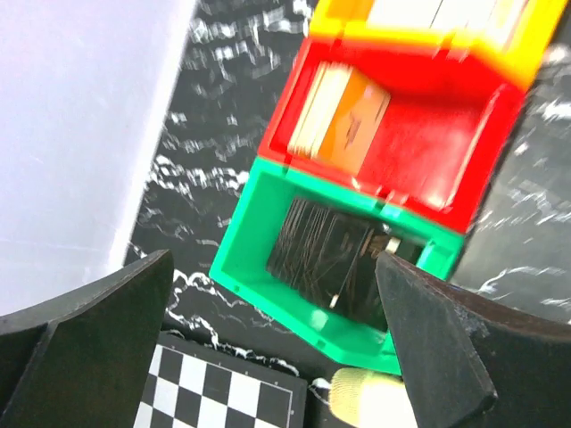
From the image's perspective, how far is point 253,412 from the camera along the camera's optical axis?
1.132 ft

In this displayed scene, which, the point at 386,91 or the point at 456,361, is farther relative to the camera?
the point at 386,91

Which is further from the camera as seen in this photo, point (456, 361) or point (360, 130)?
point (360, 130)

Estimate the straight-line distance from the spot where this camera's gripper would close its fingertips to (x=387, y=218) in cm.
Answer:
13.4

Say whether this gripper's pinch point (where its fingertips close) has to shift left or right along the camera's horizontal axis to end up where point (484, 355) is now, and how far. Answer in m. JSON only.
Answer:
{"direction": "right", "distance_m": 0.045}

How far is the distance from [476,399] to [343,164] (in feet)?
0.906

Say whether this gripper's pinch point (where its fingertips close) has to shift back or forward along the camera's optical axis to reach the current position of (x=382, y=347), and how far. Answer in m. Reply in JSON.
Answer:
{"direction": "forward", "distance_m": 0.126}

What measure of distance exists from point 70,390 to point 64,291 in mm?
464

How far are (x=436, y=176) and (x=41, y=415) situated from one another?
1.041 feet

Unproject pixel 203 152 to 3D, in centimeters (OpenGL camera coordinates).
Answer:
(-9.9, 8.5, -46.3)

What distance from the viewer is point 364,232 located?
317 mm

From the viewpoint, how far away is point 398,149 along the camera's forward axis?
1.095 feet

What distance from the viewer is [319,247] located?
0.334 m

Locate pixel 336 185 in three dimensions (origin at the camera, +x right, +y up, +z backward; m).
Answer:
(0.046, 0.025, -0.278)

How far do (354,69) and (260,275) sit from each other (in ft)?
0.714

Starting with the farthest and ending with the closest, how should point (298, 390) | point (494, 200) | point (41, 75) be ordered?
point (41, 75)
point (298, 390)
point (494, 200)

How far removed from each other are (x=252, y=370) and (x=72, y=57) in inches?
16.18

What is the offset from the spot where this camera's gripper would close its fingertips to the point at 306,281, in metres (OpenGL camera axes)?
(0.028, -0.043, -0.185)

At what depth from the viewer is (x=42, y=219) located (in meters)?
0.423

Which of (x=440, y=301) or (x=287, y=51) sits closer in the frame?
(x=440, y=301)

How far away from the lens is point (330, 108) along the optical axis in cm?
31.8

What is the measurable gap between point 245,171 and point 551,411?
38.4 cm

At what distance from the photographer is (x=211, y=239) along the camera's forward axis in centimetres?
43.3

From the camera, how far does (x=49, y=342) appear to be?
0.068 m

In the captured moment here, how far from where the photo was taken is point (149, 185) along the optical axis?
50.7 centimetres

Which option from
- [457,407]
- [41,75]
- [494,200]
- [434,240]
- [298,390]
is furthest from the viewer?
[41,75]

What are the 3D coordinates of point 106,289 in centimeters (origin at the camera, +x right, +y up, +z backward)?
(-4.8, -2.0, -9.6)
